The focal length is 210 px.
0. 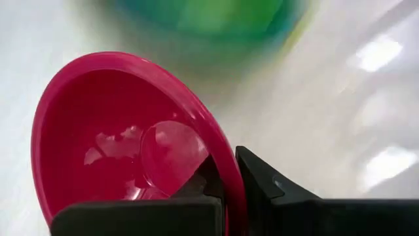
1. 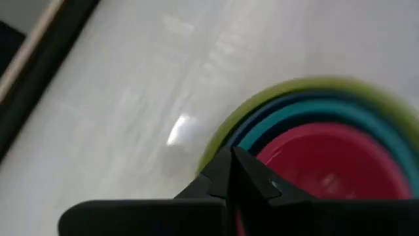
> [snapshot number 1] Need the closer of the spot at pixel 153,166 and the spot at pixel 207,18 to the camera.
spot at pixel 153,166
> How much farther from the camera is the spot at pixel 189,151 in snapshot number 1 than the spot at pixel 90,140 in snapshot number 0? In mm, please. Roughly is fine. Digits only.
125
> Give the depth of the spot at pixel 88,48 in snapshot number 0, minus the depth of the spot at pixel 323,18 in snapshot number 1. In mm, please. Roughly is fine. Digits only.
-100
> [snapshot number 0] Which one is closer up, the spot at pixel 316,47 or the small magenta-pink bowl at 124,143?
small magenta-pink bowl at 124,143
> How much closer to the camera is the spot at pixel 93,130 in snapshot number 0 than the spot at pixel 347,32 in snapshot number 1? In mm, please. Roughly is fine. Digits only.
183
